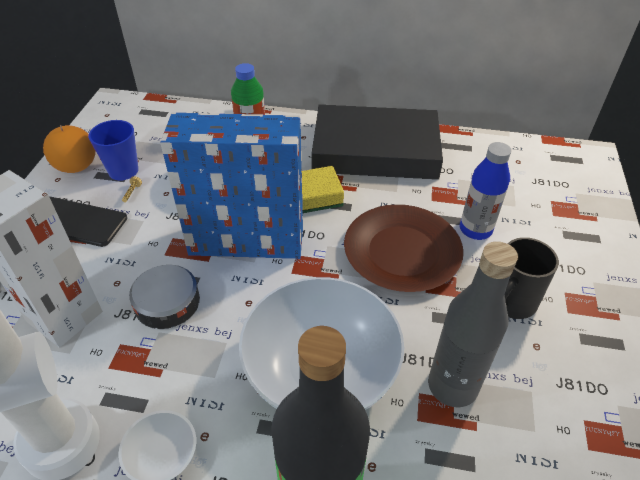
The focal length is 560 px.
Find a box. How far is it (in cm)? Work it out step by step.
Pixel: (236, 183)
Opposite edges: (170, 183), (301, 187)
Apparent size = √((301 - 170)² + (187 - 183)²) = 131 px
True size ≈ 16.4 cm
Depth = focal length × true size / apparent size = 560 × 16.4 / 131 = 70.1 cm
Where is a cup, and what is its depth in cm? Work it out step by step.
Pixel: (117, 154)
Opposite edges: (109, 120), (117, 179)
Apparent size = √((117 - 109)² + (179 - 120)²) = 60 px
True size ≈ 9.5 cm
Depth = focal length × true size / apparent size = 560 × 9.5 / 60 = 88.7 cm
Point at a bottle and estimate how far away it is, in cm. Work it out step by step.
Pixel: (473, 329)
Opposite edges: (446, 314), (504, 333)
Apparent size = √((504 - 446)² + (333 - 314)²) = 61 px
True size ≈ 5.7 cm
Depth = focal length × true size / apparent size = 560 × 5.7 / 61 = 52.3 cm
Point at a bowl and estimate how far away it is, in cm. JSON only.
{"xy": [321, 307], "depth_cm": 71.4}
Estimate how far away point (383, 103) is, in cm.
119.1
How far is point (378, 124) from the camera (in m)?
0.953
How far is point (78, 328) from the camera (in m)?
0.707
